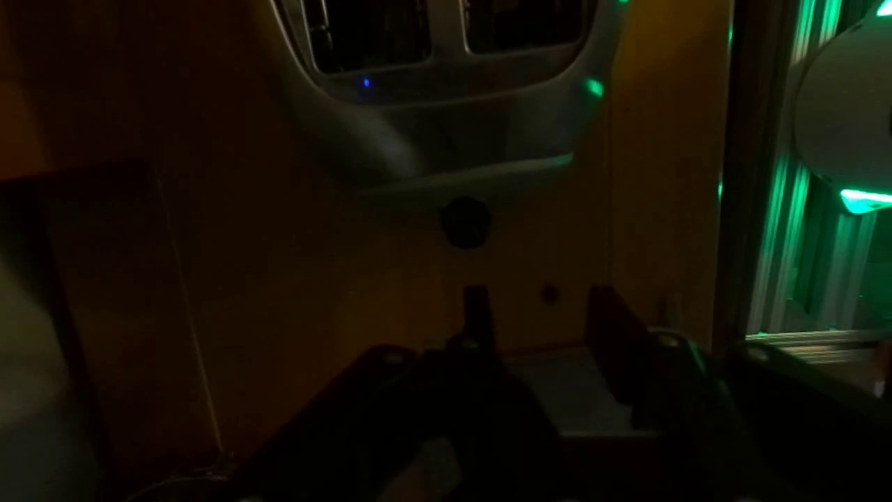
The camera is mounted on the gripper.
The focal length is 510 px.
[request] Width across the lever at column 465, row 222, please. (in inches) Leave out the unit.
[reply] 0.8
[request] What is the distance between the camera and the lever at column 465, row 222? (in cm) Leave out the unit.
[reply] 20.8
